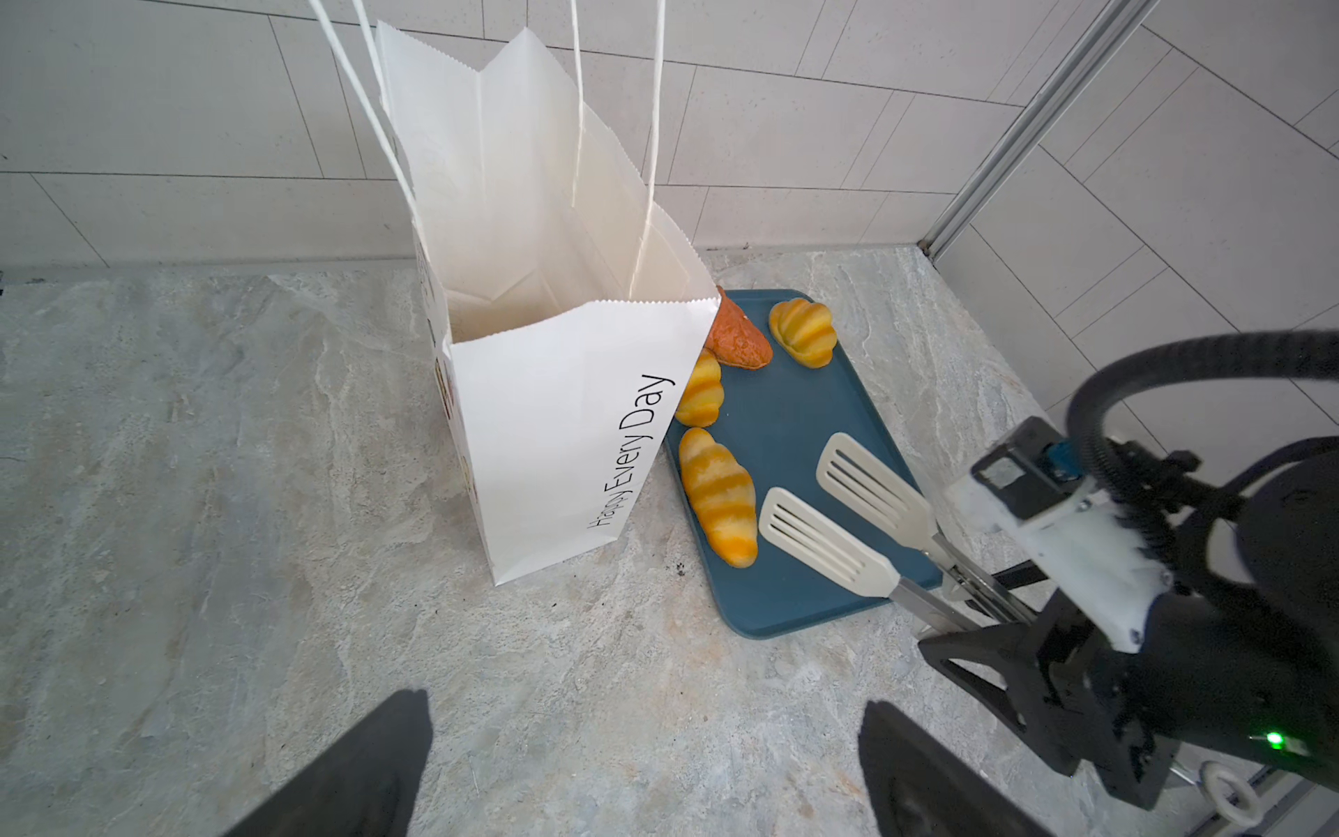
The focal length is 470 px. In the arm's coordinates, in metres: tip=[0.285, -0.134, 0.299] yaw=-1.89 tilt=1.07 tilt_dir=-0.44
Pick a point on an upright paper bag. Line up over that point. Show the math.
Upright paper bag: pixel (565, 420)
Going straight down, the gripper lands at: (551, 760)
Offset right in the picture ≈ -0.020 m (measured in the arm's xy plane; from this camera angle, the point appears right of the landing spot)
Offset up in the picture ≈ 0.123 m
Picture right, in the arm's axes = (cos(yaw), sin(yaw)) = (cos(-1.89), sin(-1.89)) = (-0.314, -0.949)
Picture up, in the arm's axes = (-sin(yaw), cos(yaw)) = (0.949, -0.314)
Move = offset right × picture right + offset up × picture up = -0.020 × (-0.314, -0.949) + 0.123 × (0.949, -0.314) = (0.123, -0.020) m
Goal = tip + move = (0.285, -0.134) + (0.123, -0.020) = (0.408, -0.154) m
Distance to move = √(0.123² + (-0.020)²) = 0.125 m
Lined up already (within 0.02 m)? 0.125 ≥ 0.02, so no
